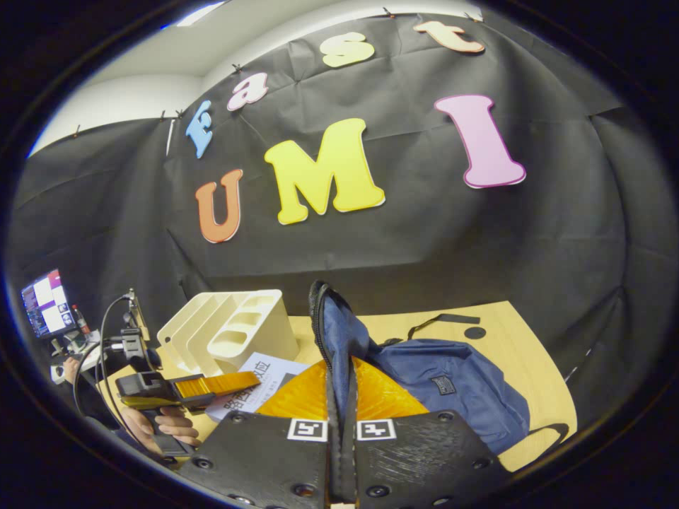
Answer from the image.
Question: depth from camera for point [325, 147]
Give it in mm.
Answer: 608 mm.

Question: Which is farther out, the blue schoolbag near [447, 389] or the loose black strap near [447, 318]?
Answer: The loose black strap.

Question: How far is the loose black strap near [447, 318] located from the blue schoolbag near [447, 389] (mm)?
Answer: 318 mm.

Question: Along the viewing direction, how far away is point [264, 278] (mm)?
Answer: 789 mm.

